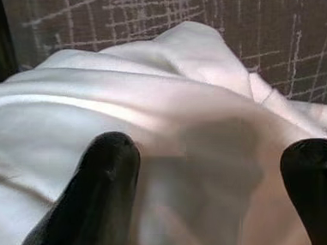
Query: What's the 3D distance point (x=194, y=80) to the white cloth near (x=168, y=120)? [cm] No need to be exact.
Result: approximately 3 centimeters
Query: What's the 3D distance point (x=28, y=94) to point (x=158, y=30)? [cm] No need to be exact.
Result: approximately 12 centimeters
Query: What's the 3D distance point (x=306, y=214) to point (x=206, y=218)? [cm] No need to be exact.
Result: approximately 3 centimeters
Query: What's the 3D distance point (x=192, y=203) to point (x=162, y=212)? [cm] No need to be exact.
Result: approximately 1 centimeter
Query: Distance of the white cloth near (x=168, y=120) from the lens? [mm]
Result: approximately 144 millimeters
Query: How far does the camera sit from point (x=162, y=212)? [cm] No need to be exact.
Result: approximately 11 centimeters
